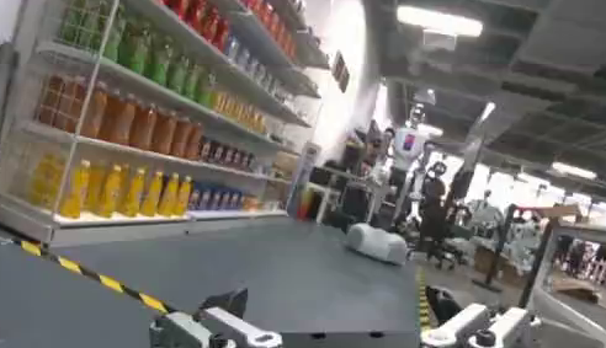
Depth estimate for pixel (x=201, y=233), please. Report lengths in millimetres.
It's 2818 millimetres away.
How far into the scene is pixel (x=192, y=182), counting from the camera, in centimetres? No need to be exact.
About 269 centimetres from the camera.
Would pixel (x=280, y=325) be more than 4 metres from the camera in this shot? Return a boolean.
False
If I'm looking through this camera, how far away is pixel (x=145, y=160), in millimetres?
The depth is 2063 millimetres.
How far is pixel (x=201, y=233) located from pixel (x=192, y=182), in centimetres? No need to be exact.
Around 37 centimetres, point to point.
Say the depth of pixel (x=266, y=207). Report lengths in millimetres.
It's roughly 4499 millimetres from the lens.
